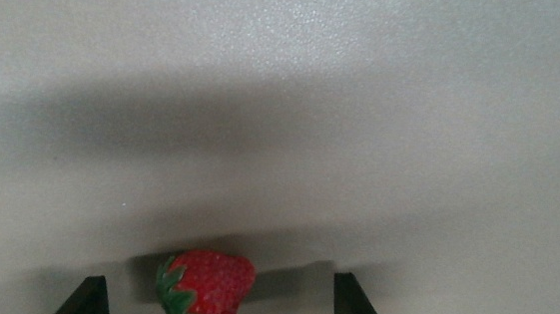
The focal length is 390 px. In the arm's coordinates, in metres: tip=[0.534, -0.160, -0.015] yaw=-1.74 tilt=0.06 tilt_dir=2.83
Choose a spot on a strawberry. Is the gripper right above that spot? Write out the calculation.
Strawberry: pixel (205, 292)
Going straight down, the gripper lands at: (222, 287)
Offset right in the picture: about -0.004 m
Offset up in the picture: about 0.015 m
Picture right, in the arm's axes = (cos(yaw), sin(yaw)) = (cos(-1.74), sin(-1.74)) = (-0.168, -0.986)
Picture up, in the arm's axes = (-sin(yaw), cos(yaw)) = (0.986, -0.168)
Move = offset right * picture right + offset up * picture up = -0.004 * (-0.168, -0.986) + 0.015 * (0.986, -0.168) = (0.015, 0.001) m
New position = tip + move = (0.534, -0.160) + (0.015, 0.001) = (0.549, -0.159) m
Length of the move = sqrt(0.015^2 + 0.001^2) = 0.015 m
Lined up (within 0.02 m)? 0.015 < 0.02, so yes
